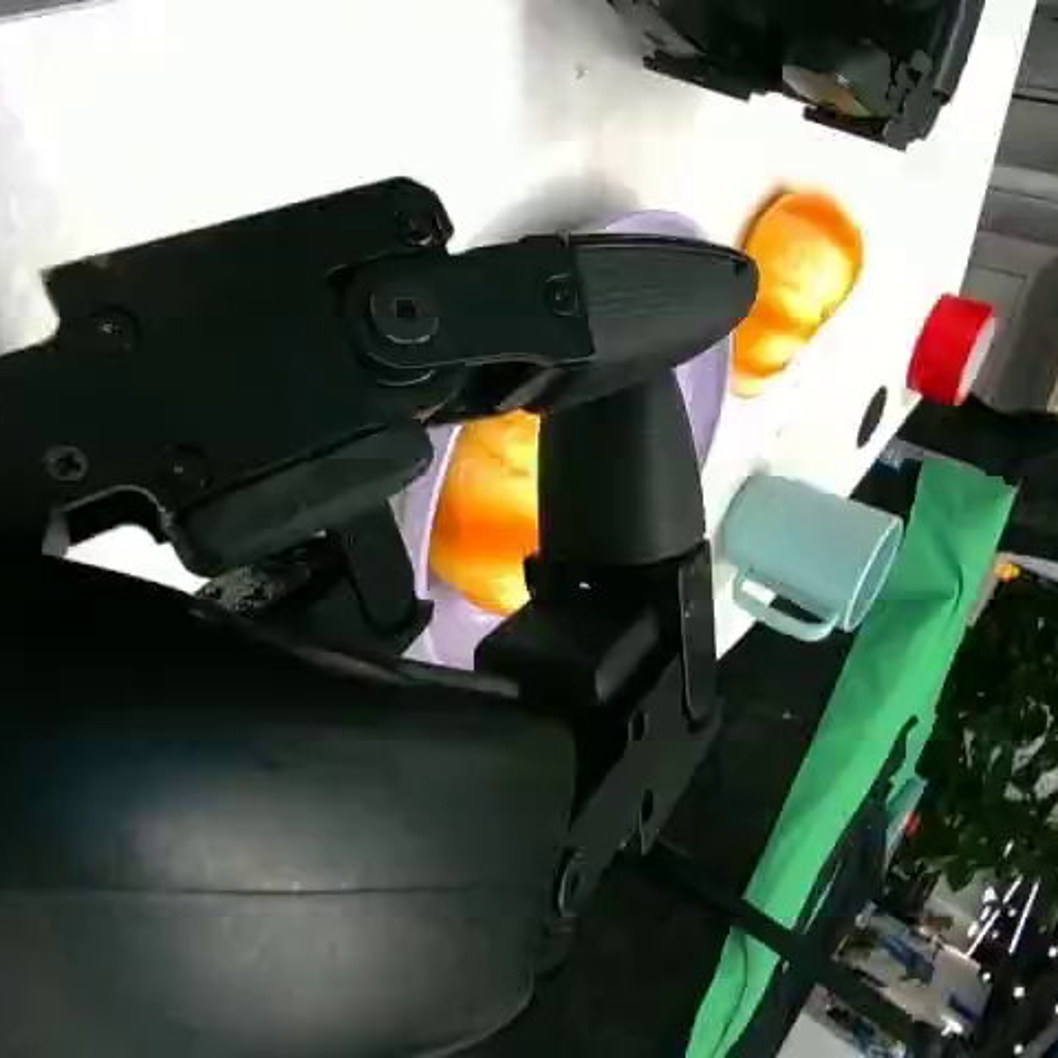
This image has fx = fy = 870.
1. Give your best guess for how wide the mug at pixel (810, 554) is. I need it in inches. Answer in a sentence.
From the image, the width of the mug at pixel (810, 554) is estimated at 4.3 inches.
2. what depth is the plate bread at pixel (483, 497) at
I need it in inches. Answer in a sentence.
From the lens, the plate bread at pixel (483, 497) is about 10.9 inches away.
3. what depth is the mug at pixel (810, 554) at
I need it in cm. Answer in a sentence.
The distance between the lens and the mug at pixel (810, 554) is 52.4 centimeters.
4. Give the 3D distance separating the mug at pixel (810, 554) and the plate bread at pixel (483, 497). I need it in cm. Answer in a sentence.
distance from the mug at pixel (810, 554) to the plate bread at pixel (483, 497) is roughly 29.9 centimeters
